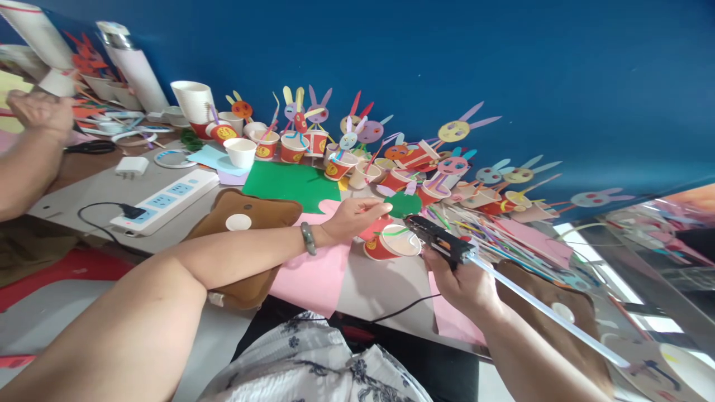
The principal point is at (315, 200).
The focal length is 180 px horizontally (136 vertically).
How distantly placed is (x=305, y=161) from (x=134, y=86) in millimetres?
485

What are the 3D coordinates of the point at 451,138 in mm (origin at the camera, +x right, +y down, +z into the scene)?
(306, -186, 400)

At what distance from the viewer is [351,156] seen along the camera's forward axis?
1.585 feet

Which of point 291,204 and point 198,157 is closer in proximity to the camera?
point 291,204

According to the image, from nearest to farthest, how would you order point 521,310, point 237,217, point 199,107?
point 237,217
point 521,310
point 199,107

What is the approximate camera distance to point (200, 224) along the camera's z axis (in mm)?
294

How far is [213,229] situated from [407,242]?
0.319m

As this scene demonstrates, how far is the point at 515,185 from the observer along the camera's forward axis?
0.481 metres

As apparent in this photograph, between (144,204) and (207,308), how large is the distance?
2.450 feet

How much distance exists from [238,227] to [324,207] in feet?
0.649

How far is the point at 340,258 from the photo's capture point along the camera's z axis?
33.6 cm

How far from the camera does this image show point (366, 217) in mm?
249

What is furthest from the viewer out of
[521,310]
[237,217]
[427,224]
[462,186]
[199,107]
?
[462,186]

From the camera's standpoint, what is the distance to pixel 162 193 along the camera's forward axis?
0.329 meters

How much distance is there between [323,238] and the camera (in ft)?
0.837

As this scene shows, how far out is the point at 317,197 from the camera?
43.3cm

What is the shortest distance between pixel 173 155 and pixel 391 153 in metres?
0.538

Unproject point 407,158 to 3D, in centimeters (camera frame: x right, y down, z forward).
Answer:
(23.4, -14.2, 44.9)

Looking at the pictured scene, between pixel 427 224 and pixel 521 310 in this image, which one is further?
pixel 521 310

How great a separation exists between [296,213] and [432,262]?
0.223m

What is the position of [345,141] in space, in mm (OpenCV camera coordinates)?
(73, -187, 423)

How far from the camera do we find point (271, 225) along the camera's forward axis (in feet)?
1.000
